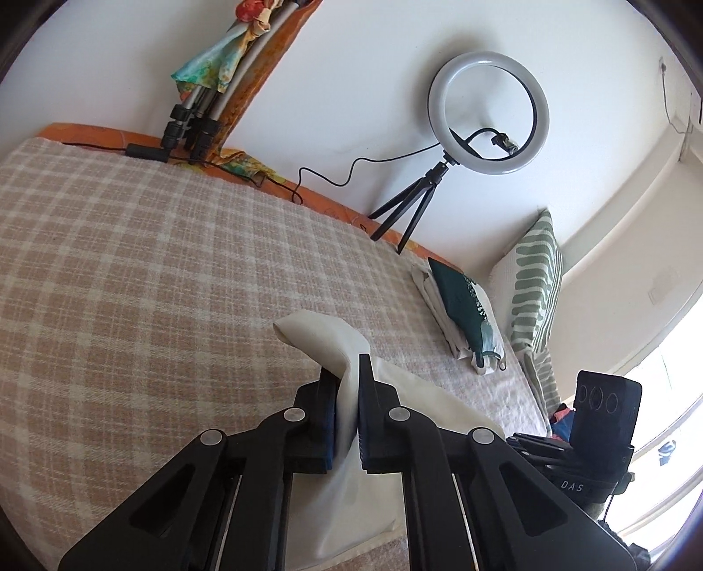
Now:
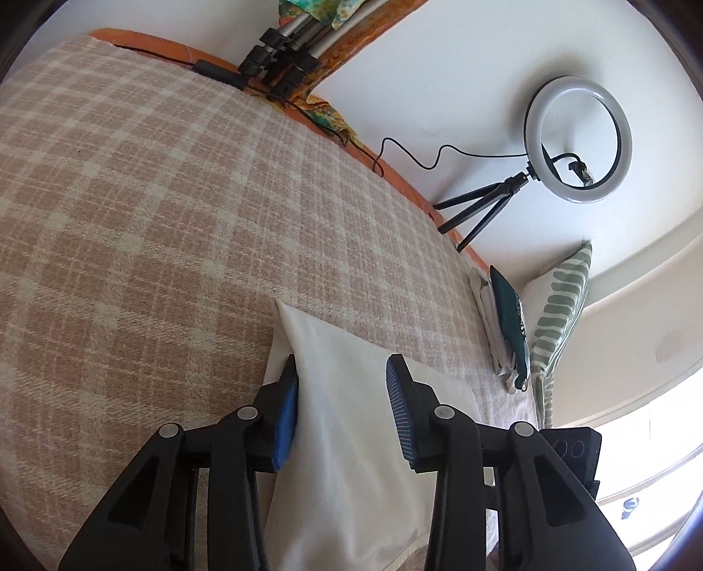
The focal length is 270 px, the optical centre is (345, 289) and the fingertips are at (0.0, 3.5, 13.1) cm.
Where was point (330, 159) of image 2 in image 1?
[244, 202]
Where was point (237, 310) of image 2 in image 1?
[164, 328]
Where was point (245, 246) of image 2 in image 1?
[169, 285]
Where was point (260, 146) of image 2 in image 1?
[180, 208]
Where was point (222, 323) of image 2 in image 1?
[154, 337]
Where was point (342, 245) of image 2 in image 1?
[251, 271]
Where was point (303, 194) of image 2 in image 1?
[216, 238]
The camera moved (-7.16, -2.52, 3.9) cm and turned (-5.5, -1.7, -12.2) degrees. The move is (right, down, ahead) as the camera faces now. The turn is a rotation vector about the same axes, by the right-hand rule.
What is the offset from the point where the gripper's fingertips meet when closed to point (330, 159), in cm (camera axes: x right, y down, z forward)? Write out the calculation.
Match in image 1: (244, 202)
Lens distortion: too large to triangulate
Estimated depth ≈ 25.5 cm
Right of the camera ≈ -1.6 cm
Down from the camera ≈ -13.4 cm
Offset = (right, down, depth) − fingertips = (-1.6, -13.4, 25.5) − (0.0, 3.5, 13.1) = (-1.6, -16.9, 12.4) cm
Is that point where the fingertips would close? no
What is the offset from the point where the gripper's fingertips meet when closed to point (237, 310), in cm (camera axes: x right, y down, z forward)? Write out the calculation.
Match in image 1: (164, 328)
Lens distortion: too large to triangulate
Estimated depth ≈ 12.2 cm
Right of the camera ≈ -5.2 cm
Down from the camera ≈ 1.0 cm
Offset = (right, down, depth) − fingertips = (-5.2, 1.0, 12.2) − (0.0, 3.5, 13.1) = (-5.2, -2.5, -0.9) cm
Is that point where the fingertips would close? no
